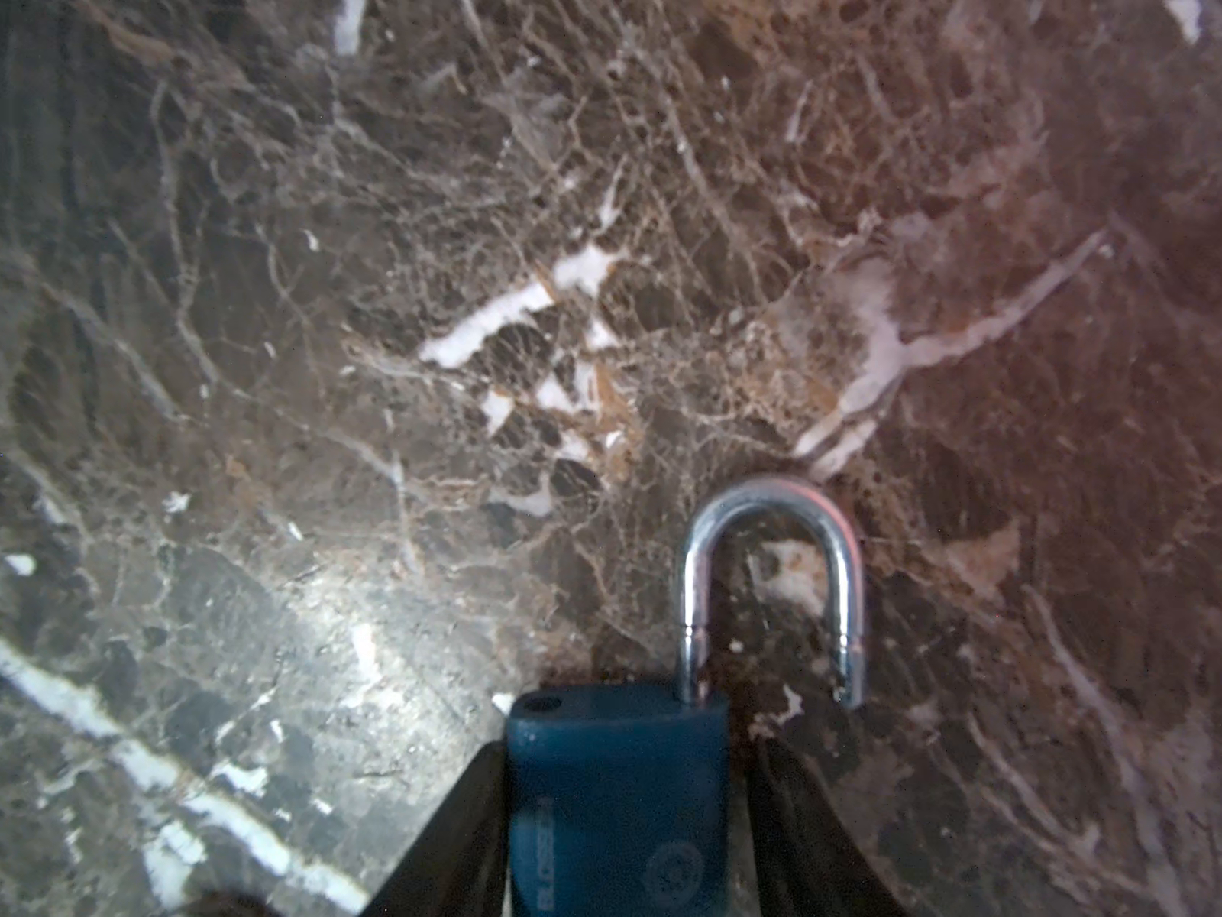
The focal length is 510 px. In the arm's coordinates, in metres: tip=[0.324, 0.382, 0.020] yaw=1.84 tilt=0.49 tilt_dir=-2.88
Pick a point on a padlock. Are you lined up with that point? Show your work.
Padlock: pixel (615, 753)
Spot straight below the gripper: (621, 769)
Offset right in the picture ~ -0.001 m
Offset up in the picture ~ 0.009 m
Picture right, in the arm's axes = (cos(yaw), sin(yaw)) = (cos(1.84), sin(1.84)) = (-0.266, 0.964)
Picture up, in the arm's axes = (-sin(yaw), cos(yaw)) = (-0.964, -0.266)
Move = offset right * picture right + offset up * picture up = -0.001 * (-0.266, 0.964) + 0.009 * (-0.964, -0.266) = (-0.008, -0.003) m
Target = tip + move = (0.324, 0.382) + (-0.008, -0.003) = (0.316, 0.379) m
Length of the move = sqrt((-0.008)**2 + (-0.003)**2) = 0.009 m
Lined up (within 0.02 m)? 0.009 < 0.02, so yes
